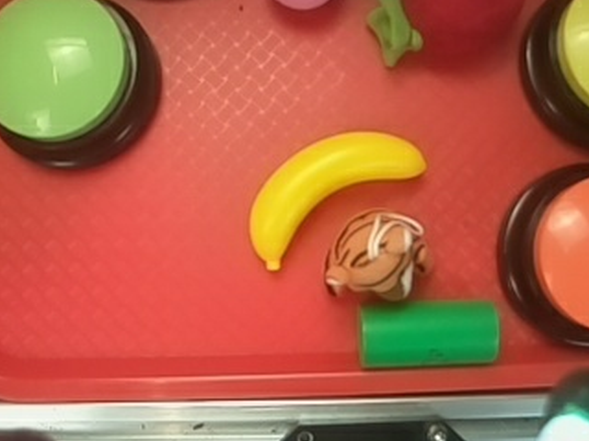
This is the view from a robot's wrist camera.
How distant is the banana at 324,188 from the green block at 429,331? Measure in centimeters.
7.9 centimeters

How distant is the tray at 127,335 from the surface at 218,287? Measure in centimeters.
4.9 centimeters

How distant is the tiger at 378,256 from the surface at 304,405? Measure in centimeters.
8.3 centimeters

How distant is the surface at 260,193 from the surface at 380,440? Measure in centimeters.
12.3 centimeters

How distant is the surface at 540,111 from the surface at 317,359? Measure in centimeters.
16.1 centimeters

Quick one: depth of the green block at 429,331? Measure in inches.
10.4 inches

